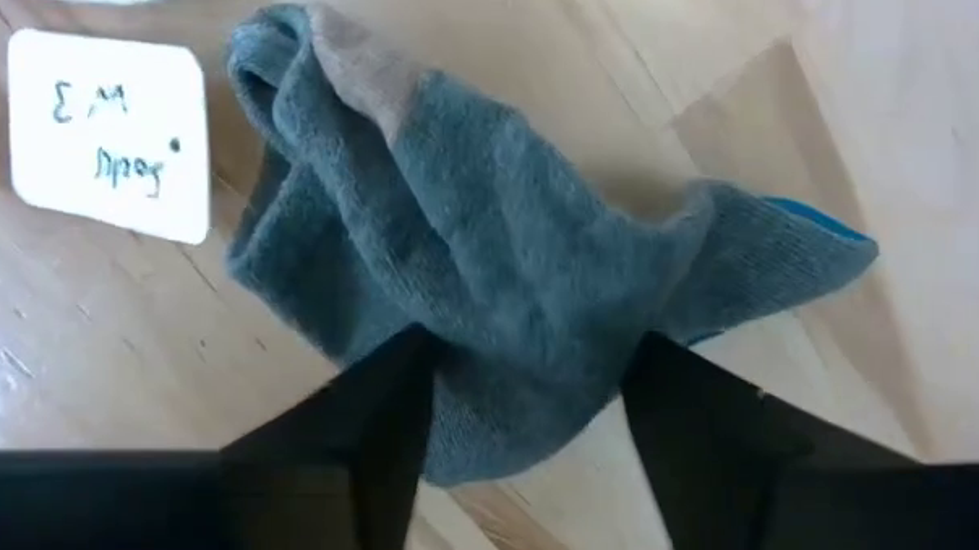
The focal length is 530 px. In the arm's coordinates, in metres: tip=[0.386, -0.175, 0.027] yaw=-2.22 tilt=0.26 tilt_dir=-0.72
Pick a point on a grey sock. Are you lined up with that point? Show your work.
Grey sock: at (495, 276)
Spot straight below the gripper: (529, 355)
Gap right in the image ≈ -0.008 m
Gap up in the image ≈ 0.018 m
Image right, in the arm's axes = (cos(yaw), sin(yaw)) = (cos(-2.22), sin(-2.22)) = (-0.605, -0.797)
Image up, in the arm's axes = (-sin(yaw), cos(yaw)) = (0.797, -0.605)
Move = gap right * image right + gap up * image up = -0.008 * (-0.605, -0.797) + 0.018 * (0.797, -0.605) = (0.019, -0.005) m
New position = tip + move = (0.386, -0.175) + (0.019, -0.005) = (0.405, -0.180) m
Length of the move = sqrt(0.019^2 + (-0.005)^2) = 0.01965 m
Lined up (within 0.02 m)? 0.01965 < 0.02, so yes
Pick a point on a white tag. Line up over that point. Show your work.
White tag: at (109, 133)
Spot straight below the gripper: (529, 355)
Gap right in the image ≈ -0.086 m
Gap up in the image ≈ 0.045 m
Image right, in the arm's axes = (cos(yaw), sin(yaw)) = (cos(-2.22), sin(-2.22)) = (-0.605, -0.797)
Image up, in the arm's axes = (-sin(yaw), cos(yaw)) = (0.797, -0.605)
Move = gap right * image right + gap up * image up = -0.086 * (-0.605, -0.797) + 0.045 * (0.797, -0.605) = (0.088, 0.041) m
New position = tip + move = (0.386, -0.175) + (0.088, 0.041) = (0.474, -0.134) m
Length of the move = sqrt(0.088^2 + 0.041^2) = 0.097 m
Lined up before the move (within 0.02 m)? 0.097 >= 0.02, so no
